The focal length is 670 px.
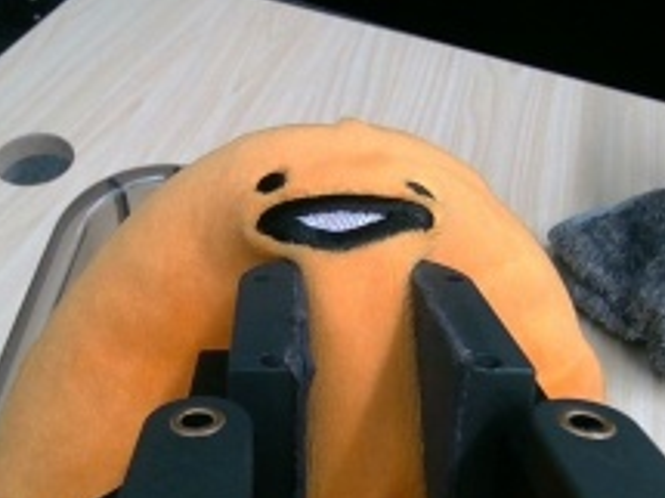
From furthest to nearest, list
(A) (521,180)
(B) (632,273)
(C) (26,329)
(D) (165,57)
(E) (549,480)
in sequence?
(D) (165,57)
(A) (521,180)
(B) (632,273)
(C) (26,329)
(E) (549,480)

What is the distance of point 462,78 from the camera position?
20.66 inches

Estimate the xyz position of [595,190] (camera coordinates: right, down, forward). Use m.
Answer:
(0.173, -0.038, 0.456)

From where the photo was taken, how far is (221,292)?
0.108 meters

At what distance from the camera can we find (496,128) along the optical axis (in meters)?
0.489

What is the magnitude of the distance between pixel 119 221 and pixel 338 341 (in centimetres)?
15.7

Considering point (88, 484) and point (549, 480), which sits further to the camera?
point (88, 484)

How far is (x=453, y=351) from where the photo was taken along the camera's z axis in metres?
0.080

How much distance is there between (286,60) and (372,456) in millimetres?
456

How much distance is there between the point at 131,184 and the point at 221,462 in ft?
0.601

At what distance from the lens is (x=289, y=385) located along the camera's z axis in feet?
0.244

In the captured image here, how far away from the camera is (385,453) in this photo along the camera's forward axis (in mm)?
93

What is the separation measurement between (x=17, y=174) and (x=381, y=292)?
37.0cm

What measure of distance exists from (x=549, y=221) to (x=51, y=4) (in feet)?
5.101

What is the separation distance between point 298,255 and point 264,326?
0.074ft

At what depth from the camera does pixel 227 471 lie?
62mm

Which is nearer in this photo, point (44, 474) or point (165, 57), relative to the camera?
point (44, 474)

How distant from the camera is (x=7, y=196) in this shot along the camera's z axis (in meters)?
0.391

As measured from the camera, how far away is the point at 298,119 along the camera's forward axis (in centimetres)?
46.9

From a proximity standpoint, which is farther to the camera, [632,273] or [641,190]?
[641,190]

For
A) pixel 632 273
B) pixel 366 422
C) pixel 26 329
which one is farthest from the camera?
pixel 632 273

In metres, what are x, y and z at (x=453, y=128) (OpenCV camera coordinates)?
(0.084, -0.084, 0.481)

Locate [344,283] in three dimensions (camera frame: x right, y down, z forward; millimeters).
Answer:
(2, 5, 99)
